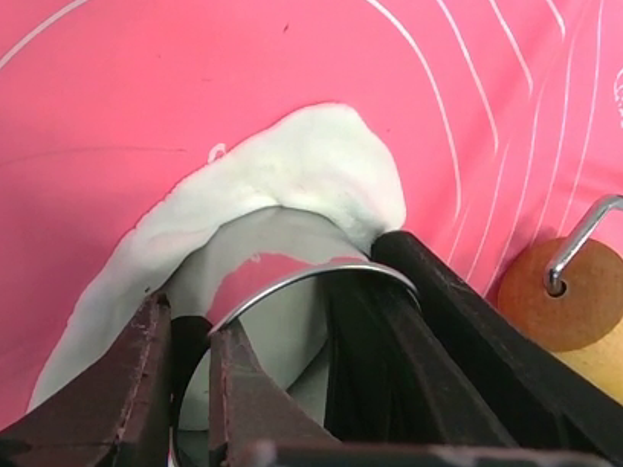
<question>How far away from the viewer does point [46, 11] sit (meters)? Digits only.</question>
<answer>0.120</answer>
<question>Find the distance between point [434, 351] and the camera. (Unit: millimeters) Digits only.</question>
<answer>138</answer>
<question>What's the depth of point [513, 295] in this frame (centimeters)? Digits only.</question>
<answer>22.7</answer>
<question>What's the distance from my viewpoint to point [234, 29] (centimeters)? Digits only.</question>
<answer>14.3</answer>
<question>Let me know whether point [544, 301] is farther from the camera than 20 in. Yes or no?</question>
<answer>no</answer>
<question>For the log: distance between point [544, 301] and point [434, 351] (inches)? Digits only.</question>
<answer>3.7</answer>
